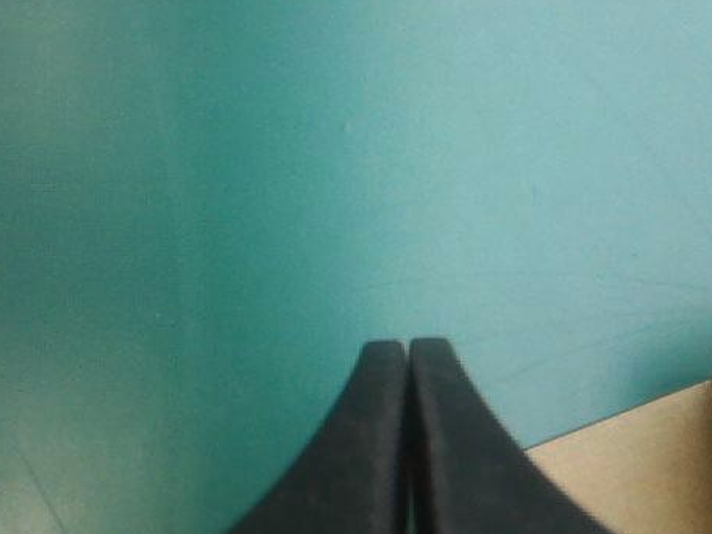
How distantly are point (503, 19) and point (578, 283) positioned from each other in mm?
120

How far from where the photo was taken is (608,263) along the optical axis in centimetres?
31.6

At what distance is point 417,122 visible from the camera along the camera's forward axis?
12.62 inches

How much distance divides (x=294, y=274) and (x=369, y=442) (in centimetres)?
22.3

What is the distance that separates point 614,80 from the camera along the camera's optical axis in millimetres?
327

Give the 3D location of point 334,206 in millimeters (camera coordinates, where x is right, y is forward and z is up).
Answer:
(-9, 314, 25)

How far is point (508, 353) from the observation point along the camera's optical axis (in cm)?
30.9

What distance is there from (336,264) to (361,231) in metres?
0.017

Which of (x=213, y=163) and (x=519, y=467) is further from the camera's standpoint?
(x=213, y=163)

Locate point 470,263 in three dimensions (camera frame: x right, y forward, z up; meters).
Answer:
(0.047, 0.313, 0.002)

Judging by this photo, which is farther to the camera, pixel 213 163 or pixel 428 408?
pixel 213 163

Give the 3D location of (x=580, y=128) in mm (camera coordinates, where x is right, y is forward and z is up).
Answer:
(96, 323, 59)

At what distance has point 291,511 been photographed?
0.252 feet

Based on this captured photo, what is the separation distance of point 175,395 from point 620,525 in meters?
0.170

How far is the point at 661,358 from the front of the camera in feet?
1.017

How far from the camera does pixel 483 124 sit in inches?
12.65

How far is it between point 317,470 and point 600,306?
252mm

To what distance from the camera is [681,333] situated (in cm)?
31.2

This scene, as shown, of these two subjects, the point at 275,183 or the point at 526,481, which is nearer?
the point at 526,481

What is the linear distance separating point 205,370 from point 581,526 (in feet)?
0.803

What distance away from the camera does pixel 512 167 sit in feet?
1.048
